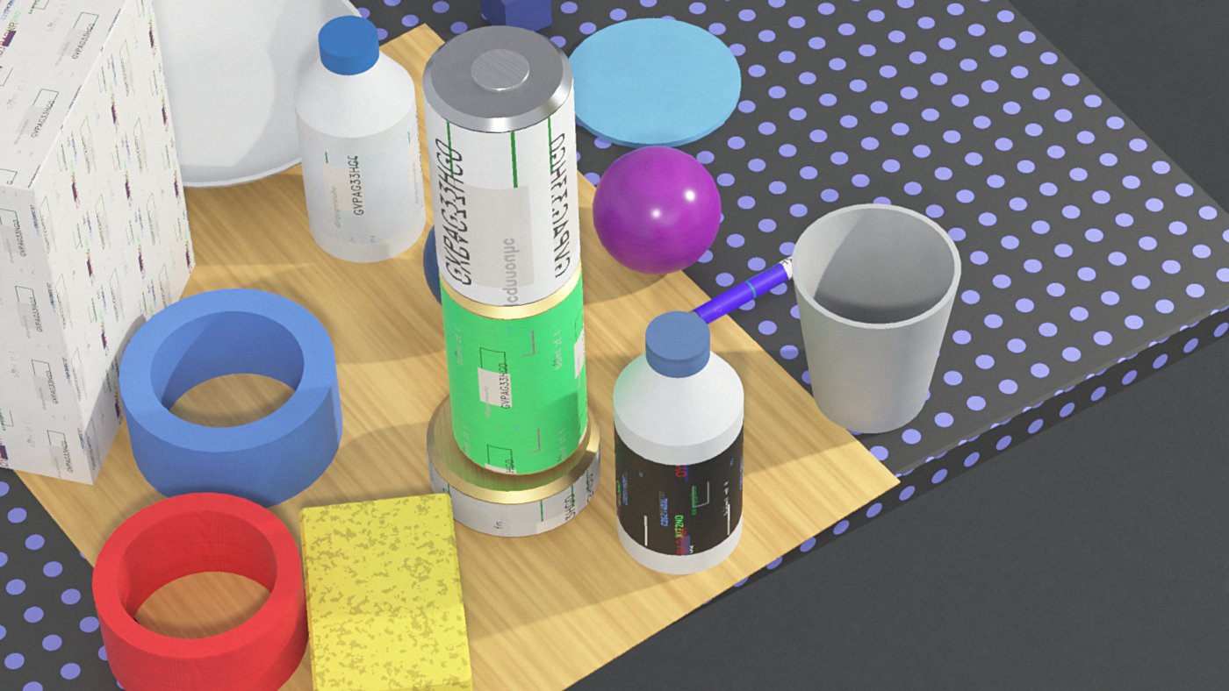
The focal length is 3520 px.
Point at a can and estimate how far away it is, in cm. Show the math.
Position in the image: (503, 170)
Edge pixels: (495, 25), (507, 306)
Size in pixels = sqrt((507 - 495)^2 + (306 - 25)^2) = 281 px
True size ≈ 13.2 cm
Distance from the camera = focal length * true size / size in pixels = 3520 * 13.2 / 281 = 165.4 cm
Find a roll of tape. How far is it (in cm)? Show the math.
Position in the image: (222, 348)
Edge pixels: (125, 413), (338, 387)
Size in pixels = sqrt((338 - 125)^2 + (413 - 387)^2) = 215 px
True size ≈ 10.5 cm
Distance from the camera = focal length * true size / size in pixels = 3520 * 10.5 / 215 = 171.9 cm
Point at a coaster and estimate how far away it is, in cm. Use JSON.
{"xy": [653, 82], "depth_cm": 192.3}
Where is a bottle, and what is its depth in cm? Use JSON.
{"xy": [359, 146], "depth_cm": 177.9}
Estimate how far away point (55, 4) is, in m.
1.667
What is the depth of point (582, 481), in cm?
171.1
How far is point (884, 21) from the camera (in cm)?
195.7
